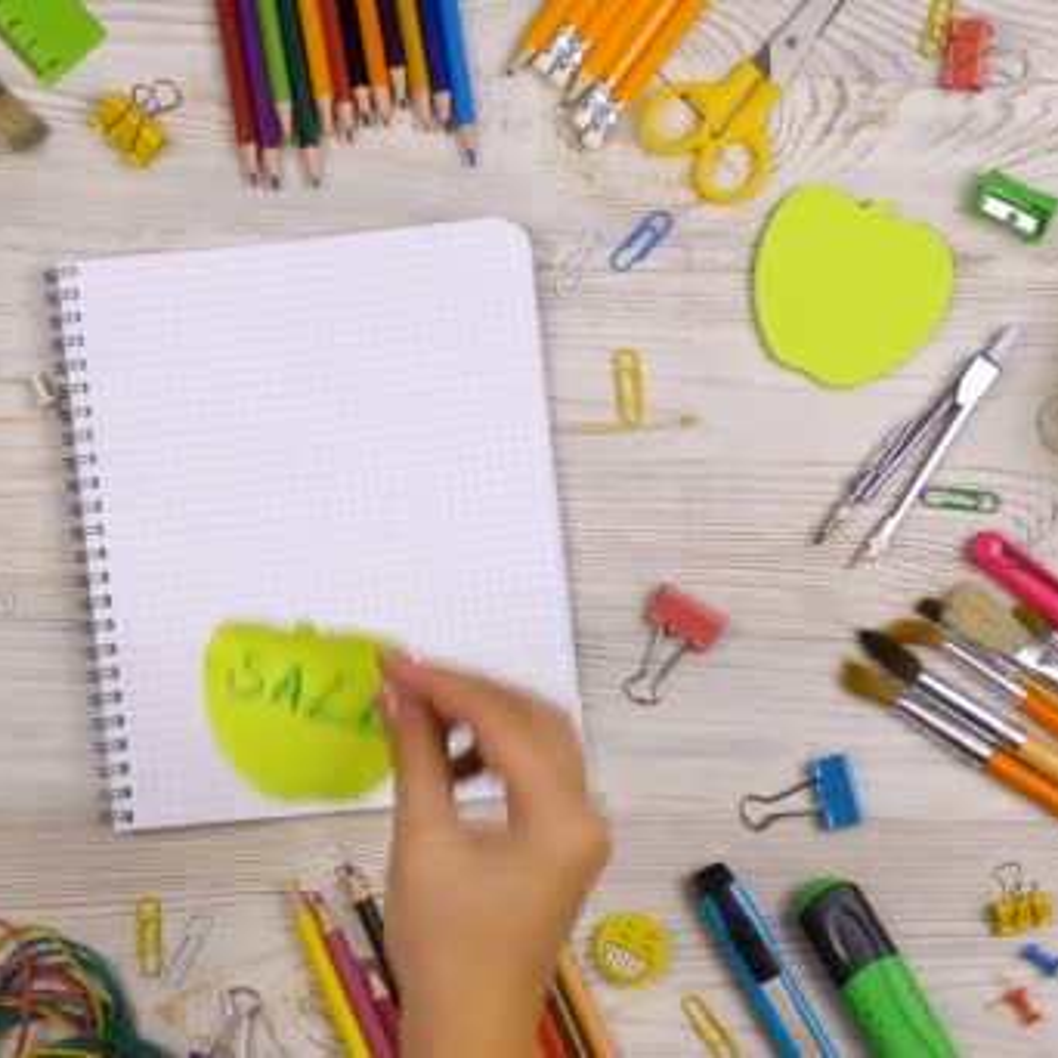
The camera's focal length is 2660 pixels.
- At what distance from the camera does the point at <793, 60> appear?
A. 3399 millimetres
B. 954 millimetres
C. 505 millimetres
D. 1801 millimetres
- B. 954 millimetres
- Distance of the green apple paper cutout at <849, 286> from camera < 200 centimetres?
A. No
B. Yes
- B. Yes
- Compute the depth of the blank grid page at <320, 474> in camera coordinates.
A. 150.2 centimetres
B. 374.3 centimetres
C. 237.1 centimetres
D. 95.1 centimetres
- D. 95.1 centimetres
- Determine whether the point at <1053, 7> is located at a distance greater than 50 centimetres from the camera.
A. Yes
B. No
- A. Yes
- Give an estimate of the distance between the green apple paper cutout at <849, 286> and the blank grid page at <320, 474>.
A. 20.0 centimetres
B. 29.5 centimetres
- A. 20.0 centimetres
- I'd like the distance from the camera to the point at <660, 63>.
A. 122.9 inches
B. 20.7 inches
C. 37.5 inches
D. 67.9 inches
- C. 37.5 inches
